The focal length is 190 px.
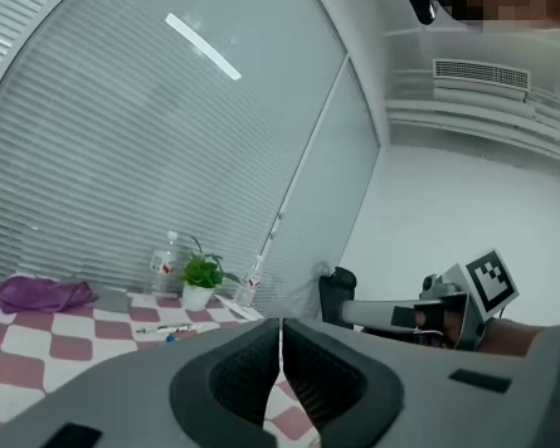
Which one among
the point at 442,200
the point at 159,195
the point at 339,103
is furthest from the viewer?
the point at 442,200

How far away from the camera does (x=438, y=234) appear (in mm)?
1477

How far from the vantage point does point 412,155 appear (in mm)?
1768

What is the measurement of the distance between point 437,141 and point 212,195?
2.384 m

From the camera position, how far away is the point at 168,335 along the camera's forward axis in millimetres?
401

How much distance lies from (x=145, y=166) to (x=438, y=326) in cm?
71.0

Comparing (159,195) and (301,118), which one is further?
(301,118)

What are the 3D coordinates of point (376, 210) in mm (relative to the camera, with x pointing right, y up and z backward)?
(975, 135, -1789)

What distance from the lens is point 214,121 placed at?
593 millimetres

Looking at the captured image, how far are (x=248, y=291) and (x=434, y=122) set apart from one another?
2.386 metres

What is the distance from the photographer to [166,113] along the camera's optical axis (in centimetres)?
47.8

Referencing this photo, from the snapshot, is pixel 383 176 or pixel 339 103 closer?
pixel 339 103

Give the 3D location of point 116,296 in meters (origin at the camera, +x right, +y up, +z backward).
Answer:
(-0.464, -0.205, -0.420)

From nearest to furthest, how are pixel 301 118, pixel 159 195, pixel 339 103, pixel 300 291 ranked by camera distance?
pixel 159 195 < pixel 301 118 < pixel 339 103 < pixel 300 291

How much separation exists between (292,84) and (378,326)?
3.228 ft

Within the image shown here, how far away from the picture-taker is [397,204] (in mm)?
1718

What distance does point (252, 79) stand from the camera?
636mm

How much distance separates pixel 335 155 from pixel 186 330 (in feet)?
4.106

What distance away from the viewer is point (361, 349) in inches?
2.61

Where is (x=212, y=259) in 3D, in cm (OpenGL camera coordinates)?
(-26.2, -13.8, -70.0)

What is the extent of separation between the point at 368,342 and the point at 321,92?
120.0cm

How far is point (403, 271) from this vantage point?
1.550m

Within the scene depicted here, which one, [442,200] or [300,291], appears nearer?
[300,291]
